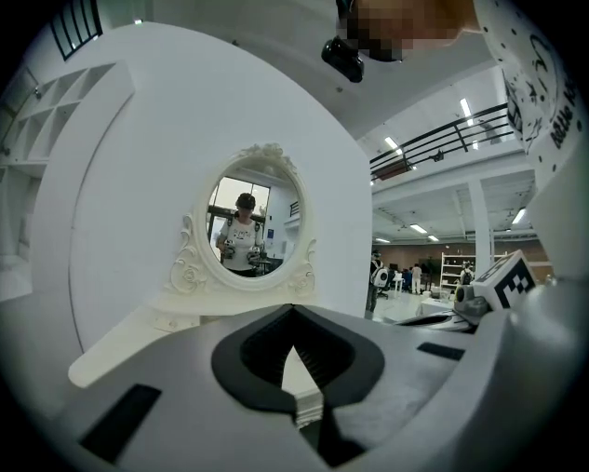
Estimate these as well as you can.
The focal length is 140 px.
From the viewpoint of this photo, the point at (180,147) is 47.8 cm away.
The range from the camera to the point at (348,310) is 86.2 cm.
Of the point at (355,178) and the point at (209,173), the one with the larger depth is the point at (355,178).
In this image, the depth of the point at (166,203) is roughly 45.3 cm.
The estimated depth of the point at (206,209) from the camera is 52.4 cm.
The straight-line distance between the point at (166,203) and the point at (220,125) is 46.2 cm.
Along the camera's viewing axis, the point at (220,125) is 55.1 cm out.
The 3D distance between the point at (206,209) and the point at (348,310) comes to 102.1 cm.
